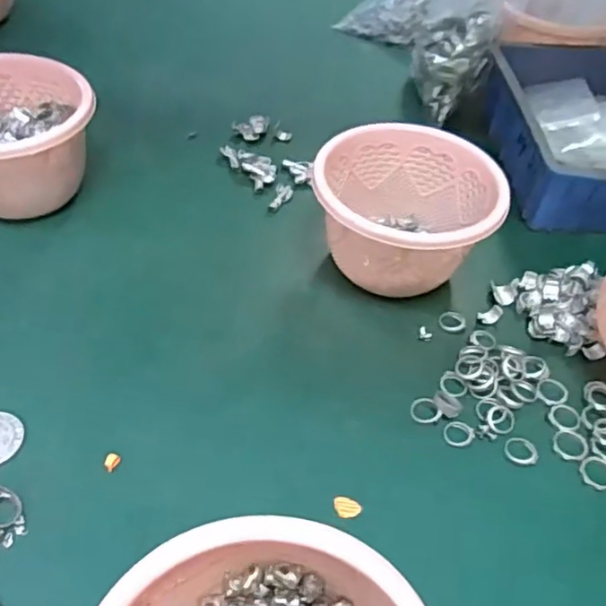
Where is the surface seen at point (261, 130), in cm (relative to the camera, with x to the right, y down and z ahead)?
(-4.4, -17.5, 66.5)

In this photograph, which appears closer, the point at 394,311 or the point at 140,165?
the point at 394,311

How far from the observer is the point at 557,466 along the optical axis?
1.326 feet

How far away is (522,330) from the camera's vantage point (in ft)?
1.621

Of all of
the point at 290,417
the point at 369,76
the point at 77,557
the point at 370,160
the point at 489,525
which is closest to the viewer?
the point at 77,557

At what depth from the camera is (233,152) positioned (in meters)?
0.629

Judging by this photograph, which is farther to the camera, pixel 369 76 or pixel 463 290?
pixel 369 76

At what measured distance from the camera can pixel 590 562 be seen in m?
0.359

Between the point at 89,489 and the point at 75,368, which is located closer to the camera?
the point at 89,489

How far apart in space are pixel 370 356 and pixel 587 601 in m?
0.218

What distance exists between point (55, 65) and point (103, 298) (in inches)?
8.92

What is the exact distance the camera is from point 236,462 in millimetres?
391

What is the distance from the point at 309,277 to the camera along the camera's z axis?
516 millimetres

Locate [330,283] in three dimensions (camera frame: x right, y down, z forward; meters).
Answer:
(0.023, -0.012, 0.512)

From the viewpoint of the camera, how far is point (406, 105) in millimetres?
737

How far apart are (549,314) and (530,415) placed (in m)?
0.096

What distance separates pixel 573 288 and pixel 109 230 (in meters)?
0.403

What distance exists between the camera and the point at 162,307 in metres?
0.486

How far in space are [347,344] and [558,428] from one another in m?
0.166

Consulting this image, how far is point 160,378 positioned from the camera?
1.418 ft

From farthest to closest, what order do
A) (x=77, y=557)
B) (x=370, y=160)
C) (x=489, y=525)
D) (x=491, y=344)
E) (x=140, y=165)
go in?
(x=140, y=165)
(x=370, y=160)
(x=491, y=344)
(x=489, y=525)
(x=77, y=557)

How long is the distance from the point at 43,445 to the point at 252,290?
0.672 ft

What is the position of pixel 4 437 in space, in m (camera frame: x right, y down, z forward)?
(-0.200, 0.092, 0.389)
